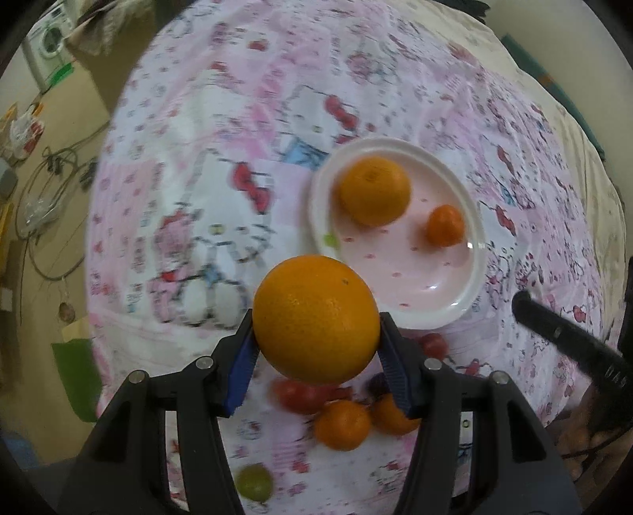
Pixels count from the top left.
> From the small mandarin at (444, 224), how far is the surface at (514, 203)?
8.4 inches
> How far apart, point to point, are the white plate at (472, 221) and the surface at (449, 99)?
9.7 inches
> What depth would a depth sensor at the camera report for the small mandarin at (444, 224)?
8.4 inches
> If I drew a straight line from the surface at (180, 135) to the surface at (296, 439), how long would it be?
11.1 inches
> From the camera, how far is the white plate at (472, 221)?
9.3 inches
